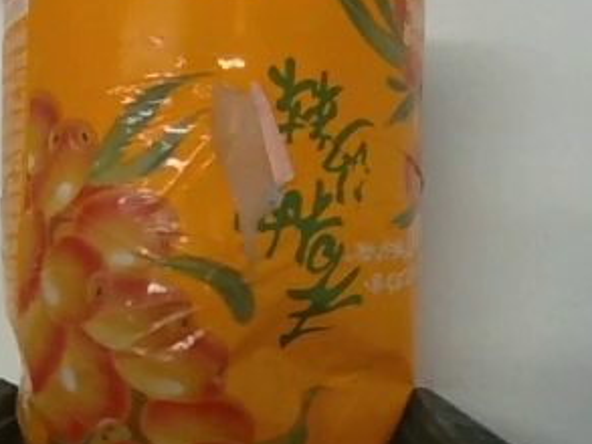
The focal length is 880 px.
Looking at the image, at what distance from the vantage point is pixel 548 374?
0.507 ft

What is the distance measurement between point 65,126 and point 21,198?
0.041ft

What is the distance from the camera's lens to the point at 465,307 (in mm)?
160

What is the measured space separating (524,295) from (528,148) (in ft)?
0.09

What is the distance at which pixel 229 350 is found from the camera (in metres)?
0.10

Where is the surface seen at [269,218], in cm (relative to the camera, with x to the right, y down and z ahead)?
(-0.3, 0.0, 10.4)

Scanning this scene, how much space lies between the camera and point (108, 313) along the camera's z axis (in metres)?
0.10

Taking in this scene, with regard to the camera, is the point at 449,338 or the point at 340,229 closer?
the point at 340,229

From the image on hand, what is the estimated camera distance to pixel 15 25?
0.379 feet

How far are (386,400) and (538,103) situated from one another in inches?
3.13

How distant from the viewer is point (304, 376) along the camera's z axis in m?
0.11

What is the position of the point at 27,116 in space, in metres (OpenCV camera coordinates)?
(-0.034, -0.013, 0.111)

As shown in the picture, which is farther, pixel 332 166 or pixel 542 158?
pixel 542 158

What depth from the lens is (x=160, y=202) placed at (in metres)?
0.10

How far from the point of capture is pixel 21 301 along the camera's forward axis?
0.11m

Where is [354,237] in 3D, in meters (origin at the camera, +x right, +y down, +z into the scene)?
(0.007, 0.002, 0.109)

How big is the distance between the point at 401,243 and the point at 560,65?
0.07 metres

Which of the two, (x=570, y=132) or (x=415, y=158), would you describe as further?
(x=570, y=132)

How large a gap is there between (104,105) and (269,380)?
0.04 metres

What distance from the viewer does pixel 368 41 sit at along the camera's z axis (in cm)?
11.2
